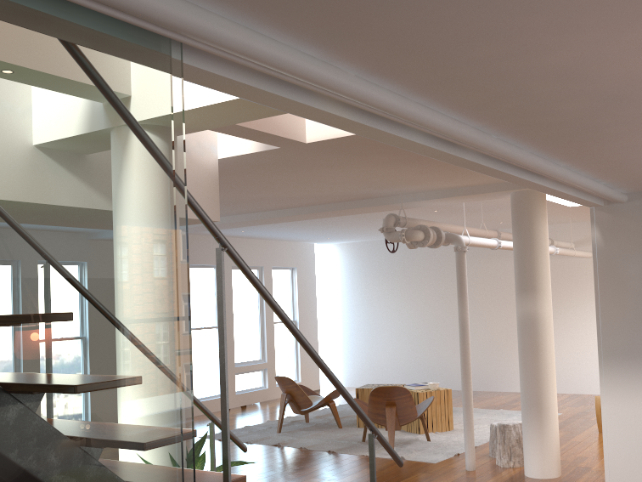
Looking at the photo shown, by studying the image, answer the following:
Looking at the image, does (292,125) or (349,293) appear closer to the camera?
(292,125)

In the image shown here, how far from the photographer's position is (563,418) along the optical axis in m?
9.78

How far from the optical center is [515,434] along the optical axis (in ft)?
23.5

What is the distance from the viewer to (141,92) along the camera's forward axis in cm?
164

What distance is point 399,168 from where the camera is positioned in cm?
598

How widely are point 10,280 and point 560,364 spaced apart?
39.2 feet

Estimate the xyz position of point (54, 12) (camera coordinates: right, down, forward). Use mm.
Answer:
(-507, -436, 1476)

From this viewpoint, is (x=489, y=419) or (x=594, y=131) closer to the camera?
(x=594, y=131)

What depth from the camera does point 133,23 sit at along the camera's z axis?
1.61m

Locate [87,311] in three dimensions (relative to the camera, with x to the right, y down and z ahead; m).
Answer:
(-0.45, 0.14, 1.48)

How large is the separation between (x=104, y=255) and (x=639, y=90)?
1.88 m

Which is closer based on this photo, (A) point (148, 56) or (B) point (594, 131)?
(A) point (148, 56)

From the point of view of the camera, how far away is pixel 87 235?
1.49 m

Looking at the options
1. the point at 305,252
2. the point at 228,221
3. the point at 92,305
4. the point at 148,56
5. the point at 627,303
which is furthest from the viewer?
the point at 305,252

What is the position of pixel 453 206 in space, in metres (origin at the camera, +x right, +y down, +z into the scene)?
(1.65, -0.43, 9.35)

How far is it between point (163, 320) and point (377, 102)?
1.04m

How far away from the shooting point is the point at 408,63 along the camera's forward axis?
2.15 m

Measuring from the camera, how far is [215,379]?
1212 centimetres

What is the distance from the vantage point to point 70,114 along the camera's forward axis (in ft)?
4.88

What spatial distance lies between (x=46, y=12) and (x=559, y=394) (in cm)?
1195

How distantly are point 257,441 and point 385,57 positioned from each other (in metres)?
7.72

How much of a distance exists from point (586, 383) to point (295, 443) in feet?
18.1

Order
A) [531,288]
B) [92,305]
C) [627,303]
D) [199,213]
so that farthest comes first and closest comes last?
[531,288] → [627,303] → [199,213] → [92,305]
